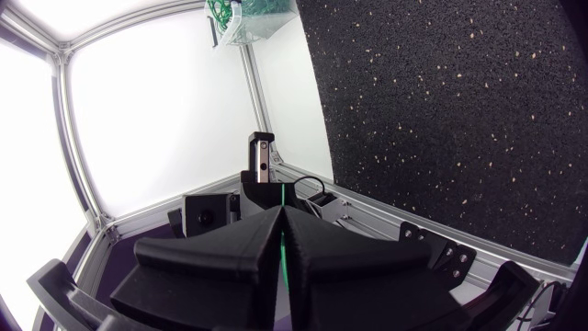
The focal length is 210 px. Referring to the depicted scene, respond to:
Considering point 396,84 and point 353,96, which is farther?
point 353,96

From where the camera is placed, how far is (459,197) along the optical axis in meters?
0.23

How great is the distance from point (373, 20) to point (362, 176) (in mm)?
308

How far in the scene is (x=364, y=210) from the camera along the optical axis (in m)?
0.41

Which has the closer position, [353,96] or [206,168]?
[353,96]

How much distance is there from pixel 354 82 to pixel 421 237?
0.998 feet

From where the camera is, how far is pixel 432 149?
259 mm

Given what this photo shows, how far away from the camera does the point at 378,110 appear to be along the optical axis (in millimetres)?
331

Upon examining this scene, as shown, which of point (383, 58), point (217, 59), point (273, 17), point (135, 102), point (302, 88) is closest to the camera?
point (383, 58)

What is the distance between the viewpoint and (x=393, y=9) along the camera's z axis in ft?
0.73

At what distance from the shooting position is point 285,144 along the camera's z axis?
742 mm

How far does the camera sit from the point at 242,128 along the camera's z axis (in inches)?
30.89

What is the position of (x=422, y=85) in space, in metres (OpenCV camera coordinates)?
(0.196, -0.099, 0.241)

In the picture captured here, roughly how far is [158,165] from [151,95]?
25.5 cm

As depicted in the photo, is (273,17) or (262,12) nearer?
(262,12)

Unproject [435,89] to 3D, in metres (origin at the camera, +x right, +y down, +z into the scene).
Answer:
(0.206, -0.090, 0.224)

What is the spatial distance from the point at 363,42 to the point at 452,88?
170mm

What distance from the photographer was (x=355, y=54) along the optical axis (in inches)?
12.95

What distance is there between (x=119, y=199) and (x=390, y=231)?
85.8 centimetres

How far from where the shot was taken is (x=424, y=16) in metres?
0.19

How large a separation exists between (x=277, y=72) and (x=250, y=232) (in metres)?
0.63

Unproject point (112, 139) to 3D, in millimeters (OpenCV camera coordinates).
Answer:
(-616, -56, 556)

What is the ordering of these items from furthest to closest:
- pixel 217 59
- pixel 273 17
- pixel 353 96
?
pixel 217 59
pixel 273 17
pixel 353 96
